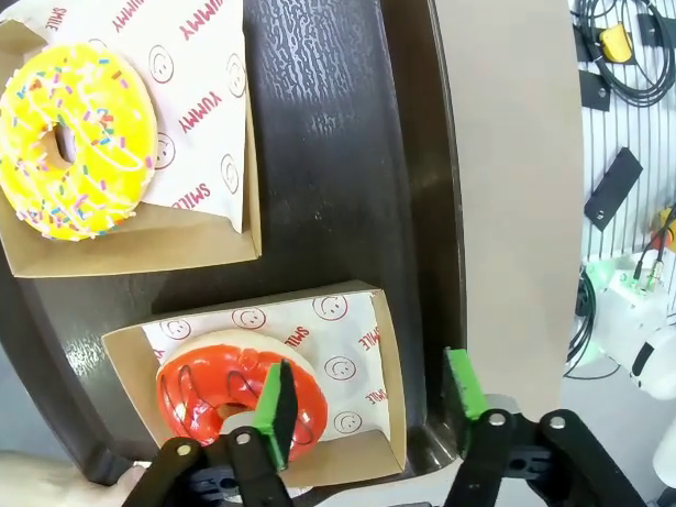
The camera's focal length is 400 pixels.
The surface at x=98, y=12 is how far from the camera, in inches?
5.6 in
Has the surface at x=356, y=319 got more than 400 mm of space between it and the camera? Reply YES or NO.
NO
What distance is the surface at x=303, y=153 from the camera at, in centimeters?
19.2 cm
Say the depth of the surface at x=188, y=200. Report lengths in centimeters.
18.6 cm
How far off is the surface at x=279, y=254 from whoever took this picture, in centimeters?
21.0 cm
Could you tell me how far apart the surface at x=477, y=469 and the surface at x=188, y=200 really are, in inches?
6.6 in
